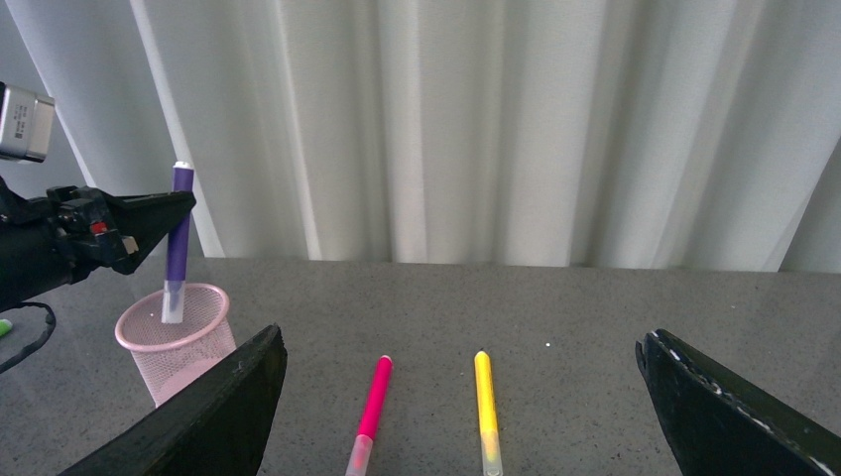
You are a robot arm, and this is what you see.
<question>Tell me the sideways distance I'd have to cover to line up with the pink pen at column 363, row 443. Use m.</question>
<answer>left: 0.059 m</answer>
<question>how far ahead along the gripper direction is the pink pen at column 363, row 443
Use m.</question>
<answer>0.148 m</answer>
<question>State the up/down offset of the pink pen at column 363, row 443 from the gripper's pointing line in the gripper's frame. Use m.</question>
<answer>down: 0.260 m</answer>
